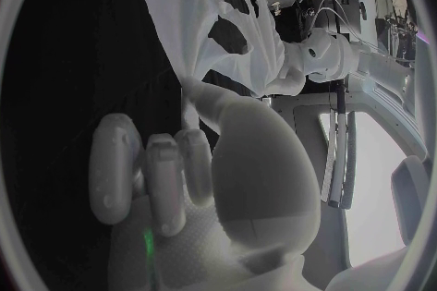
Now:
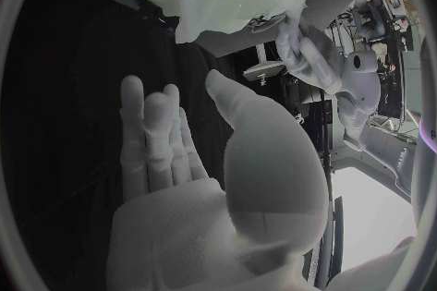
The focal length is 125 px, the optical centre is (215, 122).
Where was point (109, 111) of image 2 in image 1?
[133, 30]
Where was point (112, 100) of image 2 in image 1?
[135, 20]
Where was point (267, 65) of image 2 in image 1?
out of view
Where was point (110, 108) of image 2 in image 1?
[134, 27]
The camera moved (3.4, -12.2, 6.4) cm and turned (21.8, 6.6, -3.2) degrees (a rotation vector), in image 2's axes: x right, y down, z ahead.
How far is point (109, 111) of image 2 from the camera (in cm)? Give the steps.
Same point in image 1: (133, 30)
Lens distortion: too large to triangulate
Depth: about 35.8 cm
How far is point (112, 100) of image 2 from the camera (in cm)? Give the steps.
Same point in image 1: (135, 20)
Lens distortion: too large to triangulate
Depth: about 36.8 cm
